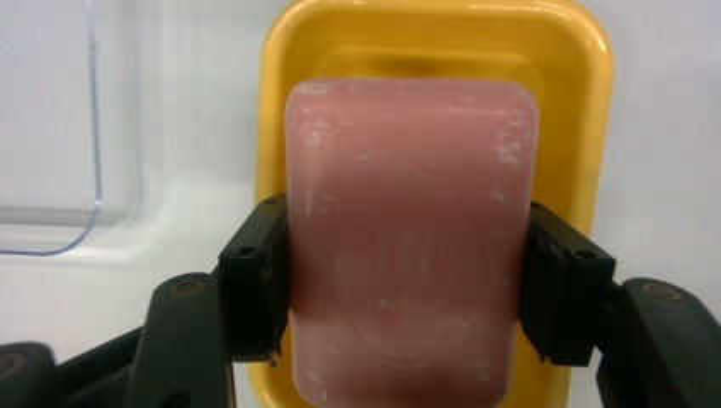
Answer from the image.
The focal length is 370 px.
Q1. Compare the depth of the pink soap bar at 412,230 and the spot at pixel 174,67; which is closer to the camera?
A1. The pink soap bar at 412,230

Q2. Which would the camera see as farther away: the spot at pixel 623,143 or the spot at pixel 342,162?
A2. The spot at pixel 623,143

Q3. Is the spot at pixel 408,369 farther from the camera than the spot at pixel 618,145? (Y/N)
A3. N

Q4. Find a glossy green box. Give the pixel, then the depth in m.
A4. I don't see a glossy green box.

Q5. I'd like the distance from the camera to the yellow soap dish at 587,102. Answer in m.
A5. 0.096 meters

